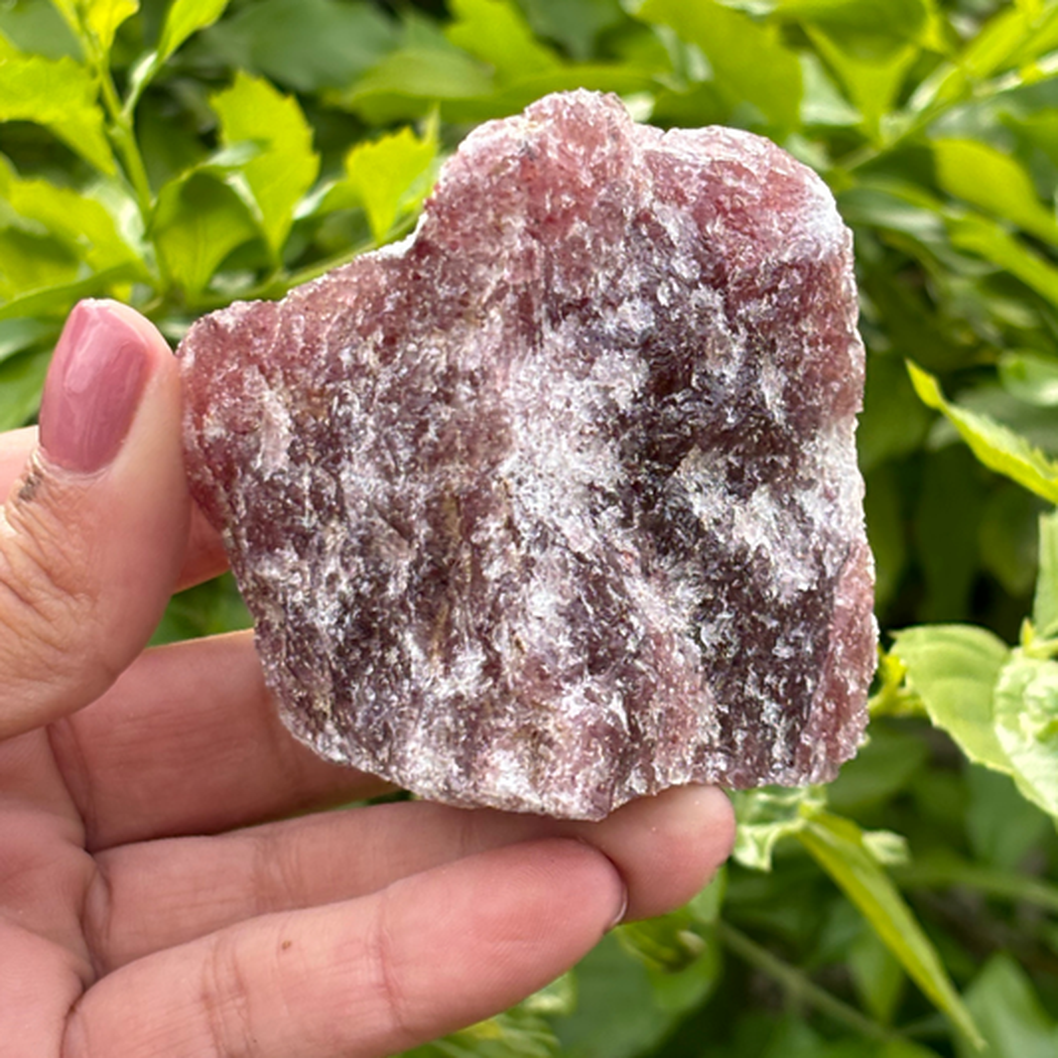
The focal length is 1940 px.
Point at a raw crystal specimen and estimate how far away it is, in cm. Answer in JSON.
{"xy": [556, 473], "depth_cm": 21.2}
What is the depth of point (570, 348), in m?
0.21
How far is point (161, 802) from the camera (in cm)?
25.9
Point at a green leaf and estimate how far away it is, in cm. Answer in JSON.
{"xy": [884, 910], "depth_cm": 23.6}
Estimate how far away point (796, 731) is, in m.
0.22
